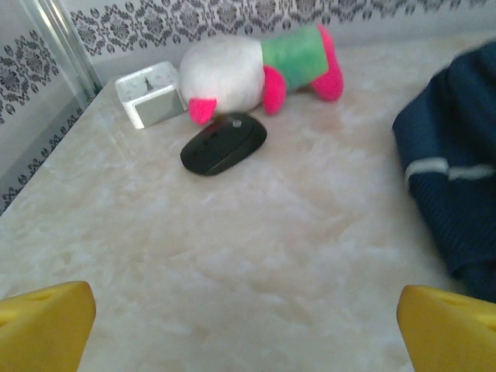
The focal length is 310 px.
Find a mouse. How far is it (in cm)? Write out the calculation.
Location: (223, 144)
Opposite edges: (192, 172), (254, 117)
Size in the image = √((254 - 192)² + (172 - 117)²) = 83 px
Actual size ≈ 8.7 cm
Depth = focal length × actual size / size in the image = 310 × 8.7 / 83 = 32.5 cm
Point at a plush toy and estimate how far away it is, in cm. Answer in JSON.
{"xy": [256, 70], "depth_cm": 34.2}
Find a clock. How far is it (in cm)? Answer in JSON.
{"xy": [150, 93], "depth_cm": 37.6}
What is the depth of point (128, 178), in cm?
33.1
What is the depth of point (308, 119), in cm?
35.6
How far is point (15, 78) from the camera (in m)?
0.422
